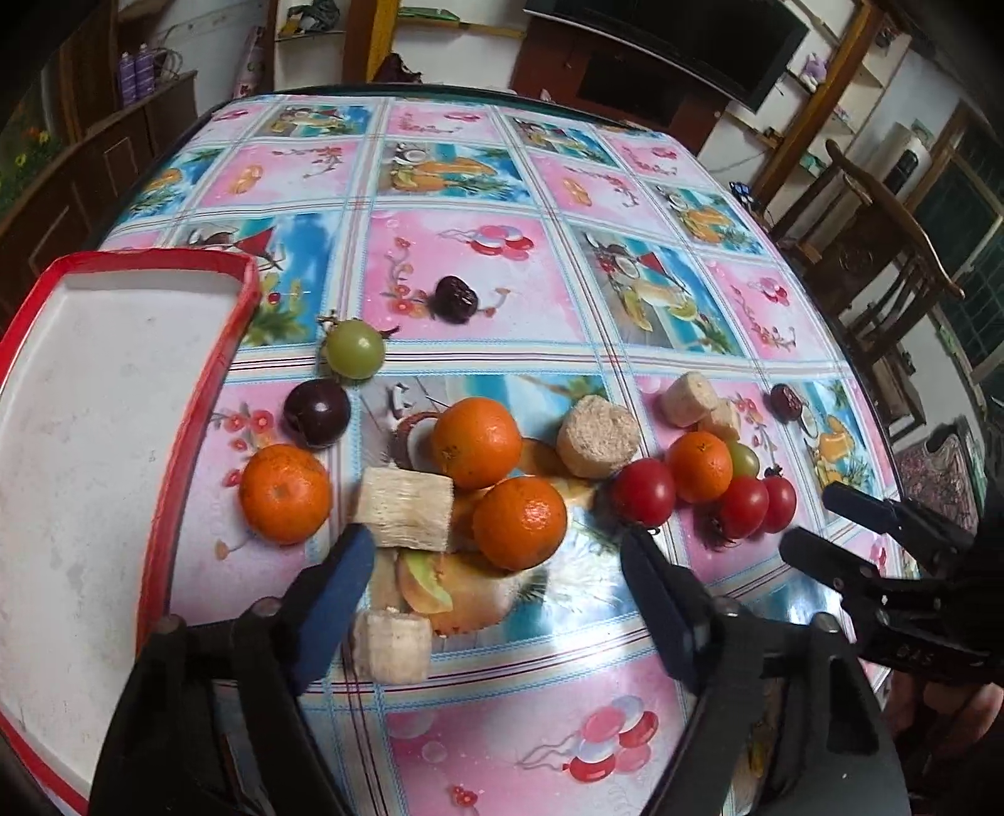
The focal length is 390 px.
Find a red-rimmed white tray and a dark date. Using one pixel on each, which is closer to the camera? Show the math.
Red-rimmed white tray: at (208, 402), depth ≈ 13.2 cm
Dark date: at (457, 300), depth ≈ 18.8 cm
Compare the depths: 13.2 < 18.8
Answer: red-rimmed white tray
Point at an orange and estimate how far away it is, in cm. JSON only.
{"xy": [284, 494], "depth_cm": 11.2}
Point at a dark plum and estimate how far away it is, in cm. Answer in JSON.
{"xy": [317, 413], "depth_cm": 13.6}
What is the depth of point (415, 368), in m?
0.179
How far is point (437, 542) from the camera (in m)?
0.128
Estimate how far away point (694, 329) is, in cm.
25.0
